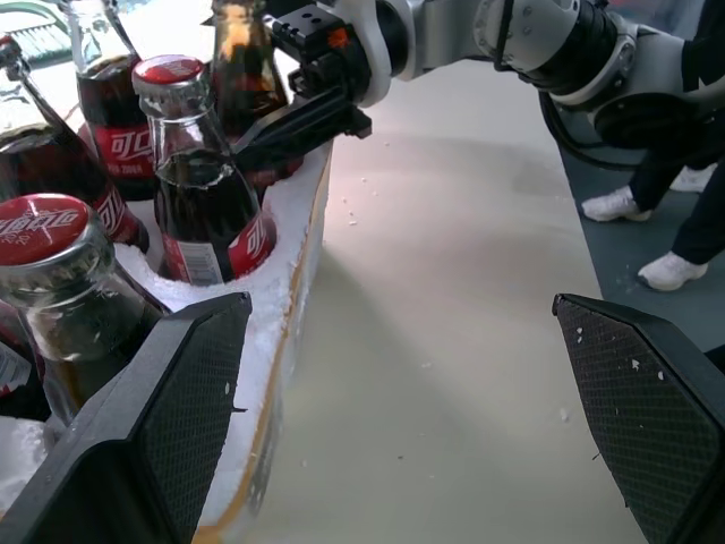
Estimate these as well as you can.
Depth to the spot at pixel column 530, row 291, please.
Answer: 13.3 inches
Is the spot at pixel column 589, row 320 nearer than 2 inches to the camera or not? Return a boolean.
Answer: false
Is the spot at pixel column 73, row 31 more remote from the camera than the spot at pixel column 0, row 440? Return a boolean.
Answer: true
